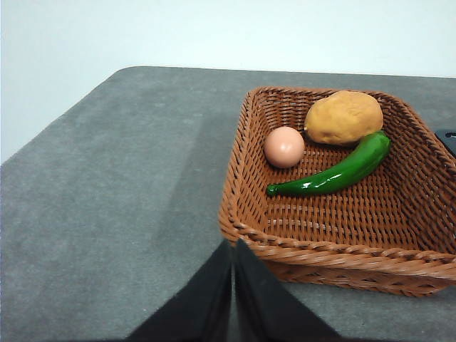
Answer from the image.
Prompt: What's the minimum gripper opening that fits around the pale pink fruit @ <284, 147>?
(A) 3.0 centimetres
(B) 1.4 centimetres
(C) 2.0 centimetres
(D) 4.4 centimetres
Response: (D)

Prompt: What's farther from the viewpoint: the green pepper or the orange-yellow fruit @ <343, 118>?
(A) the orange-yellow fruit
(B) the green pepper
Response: (A)

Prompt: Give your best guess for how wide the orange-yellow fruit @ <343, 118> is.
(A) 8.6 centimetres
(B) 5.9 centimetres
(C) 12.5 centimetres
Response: (A)

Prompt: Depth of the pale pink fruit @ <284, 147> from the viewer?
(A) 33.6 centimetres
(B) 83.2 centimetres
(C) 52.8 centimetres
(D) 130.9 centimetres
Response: (A)

